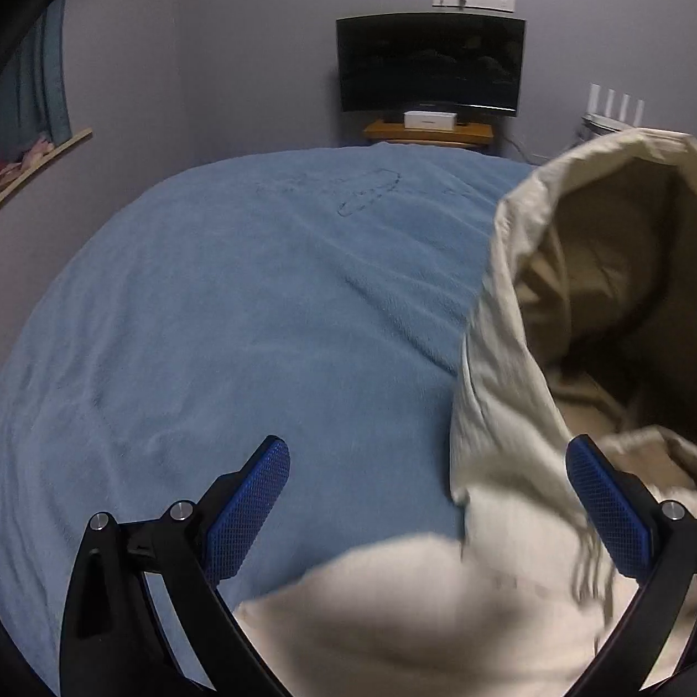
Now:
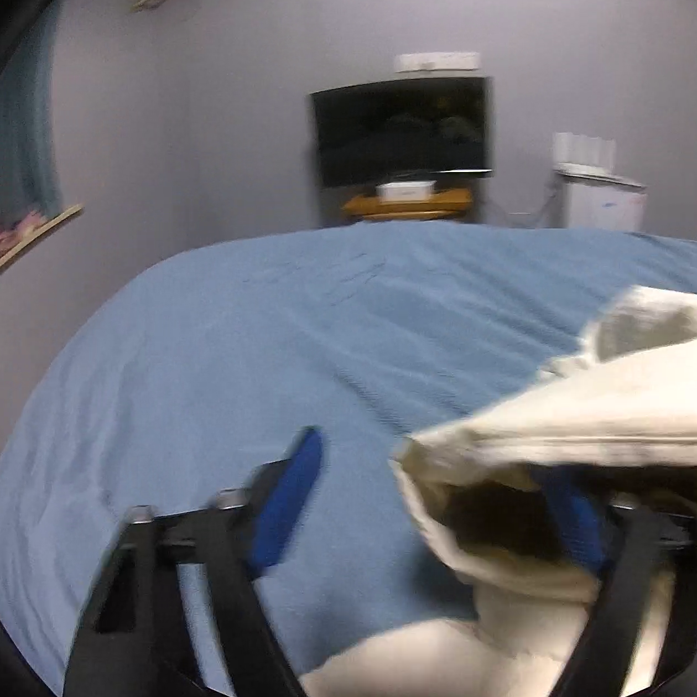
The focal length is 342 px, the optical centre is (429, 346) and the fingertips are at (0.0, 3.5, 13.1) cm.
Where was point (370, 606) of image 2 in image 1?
[360, 512]
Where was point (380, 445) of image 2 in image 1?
[383, 349]
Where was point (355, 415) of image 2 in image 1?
[359, 319]
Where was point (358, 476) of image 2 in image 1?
[358, 379]
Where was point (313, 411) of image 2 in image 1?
[318, 314]
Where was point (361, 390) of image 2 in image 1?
[368, 294]
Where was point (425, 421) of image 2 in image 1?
[430, 329]
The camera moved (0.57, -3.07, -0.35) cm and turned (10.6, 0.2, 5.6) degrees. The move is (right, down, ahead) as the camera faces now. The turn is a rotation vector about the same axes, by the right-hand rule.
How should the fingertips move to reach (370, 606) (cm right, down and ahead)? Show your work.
Match in image 1: (360, 512)
Lens distortion: too large to triangulate
Depth ≈ 19.7 cm
Right of the camera ≈ -4.4 cm
Down from the camera ≈ 19.4 cm
From the fingertips = (right, down, depth) - fingertips = (-4.4, 19.4, 19.7) - (0.0, 3.5, 13.1) = (-4.4, 15.9, 6.6) cm
Between the fingers? no
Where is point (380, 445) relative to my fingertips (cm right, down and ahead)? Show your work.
Match in image 1: (383, 349)
Lens distortion: too large to triangulate
Depth ≈ 32.3 cm
Right of the camera ≈ -4.8 cm
Down from the camera ≈ 9.7 cm
From the fingertips = (right, down, depth) - fingertips = (-4.8, 9.7, 32.3) - (0.0, 3.5, 13.1) = (-4.8, 6.2, 19.2) cm
Between the fingers? no
